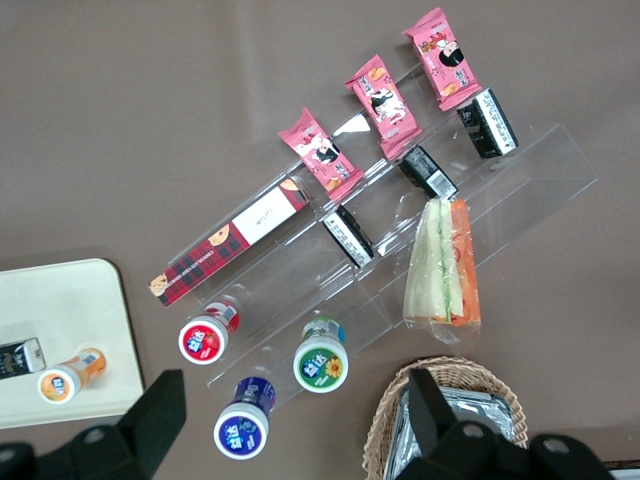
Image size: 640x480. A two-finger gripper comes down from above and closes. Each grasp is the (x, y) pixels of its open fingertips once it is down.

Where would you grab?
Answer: [[293, 159], [323, 122]]

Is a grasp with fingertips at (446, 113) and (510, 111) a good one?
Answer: Yes

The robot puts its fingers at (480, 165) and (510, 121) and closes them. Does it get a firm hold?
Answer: Yes

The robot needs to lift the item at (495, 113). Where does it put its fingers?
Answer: [[468, 153], [509, 118]]

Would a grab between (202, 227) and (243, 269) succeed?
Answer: Yes

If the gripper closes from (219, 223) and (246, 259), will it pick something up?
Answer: Yes

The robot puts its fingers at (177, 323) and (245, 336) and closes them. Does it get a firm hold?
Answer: Yes

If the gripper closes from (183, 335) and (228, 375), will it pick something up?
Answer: No

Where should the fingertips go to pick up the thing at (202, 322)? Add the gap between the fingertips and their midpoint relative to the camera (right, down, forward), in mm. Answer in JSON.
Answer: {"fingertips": [[187, 312], [233, 352]], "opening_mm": 76, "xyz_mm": [-141, 114, 477]}

